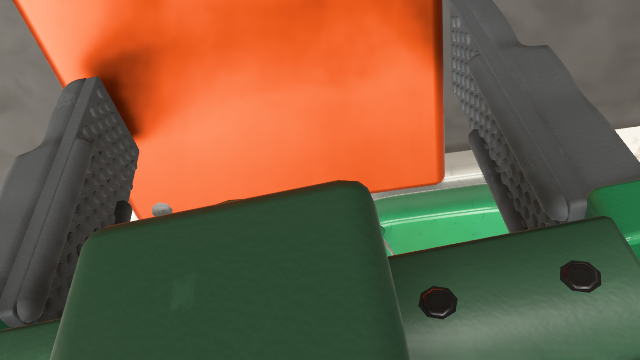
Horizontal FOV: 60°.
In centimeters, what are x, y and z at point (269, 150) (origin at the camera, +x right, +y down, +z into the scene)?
(-1.6, -0.9, 17.4)

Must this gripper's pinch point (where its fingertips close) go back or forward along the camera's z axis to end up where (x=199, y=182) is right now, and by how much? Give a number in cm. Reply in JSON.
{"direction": "forward", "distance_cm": 2.7}

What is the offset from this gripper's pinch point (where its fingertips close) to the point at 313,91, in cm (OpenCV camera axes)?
(0.9, 0.2, 0.4)

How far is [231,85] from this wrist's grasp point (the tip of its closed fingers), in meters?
0.015

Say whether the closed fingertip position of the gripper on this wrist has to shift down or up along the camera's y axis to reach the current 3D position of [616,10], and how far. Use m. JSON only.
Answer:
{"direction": "up", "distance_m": 0.054}

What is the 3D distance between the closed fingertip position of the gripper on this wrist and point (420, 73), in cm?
3.9

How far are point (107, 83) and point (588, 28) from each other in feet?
0.758

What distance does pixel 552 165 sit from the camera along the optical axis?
95 millimetres

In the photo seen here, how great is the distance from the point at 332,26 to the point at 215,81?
0.037 metres

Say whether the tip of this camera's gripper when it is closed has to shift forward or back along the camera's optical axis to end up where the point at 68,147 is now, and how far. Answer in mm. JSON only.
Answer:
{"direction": "back", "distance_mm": 29}

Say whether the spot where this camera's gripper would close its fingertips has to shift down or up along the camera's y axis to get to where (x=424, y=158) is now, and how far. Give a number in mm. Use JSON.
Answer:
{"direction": "down", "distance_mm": 21}

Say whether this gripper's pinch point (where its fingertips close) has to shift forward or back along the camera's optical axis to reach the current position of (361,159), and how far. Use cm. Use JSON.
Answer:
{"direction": "forward", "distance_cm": 2.2}

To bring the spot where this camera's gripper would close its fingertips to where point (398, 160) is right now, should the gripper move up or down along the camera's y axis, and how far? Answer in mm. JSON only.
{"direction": "down", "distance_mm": 22}

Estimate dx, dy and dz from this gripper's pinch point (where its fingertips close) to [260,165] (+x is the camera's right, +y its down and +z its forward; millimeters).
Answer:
(-9, 23, 23)

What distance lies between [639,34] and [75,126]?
0.882ft

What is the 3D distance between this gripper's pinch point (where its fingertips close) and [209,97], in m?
0.022

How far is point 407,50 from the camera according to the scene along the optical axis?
0.151 meters

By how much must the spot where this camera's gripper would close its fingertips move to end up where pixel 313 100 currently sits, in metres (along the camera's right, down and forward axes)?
(0.009, 0.005, 0.006)

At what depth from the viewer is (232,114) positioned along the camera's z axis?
0.164 m

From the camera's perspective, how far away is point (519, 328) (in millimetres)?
65
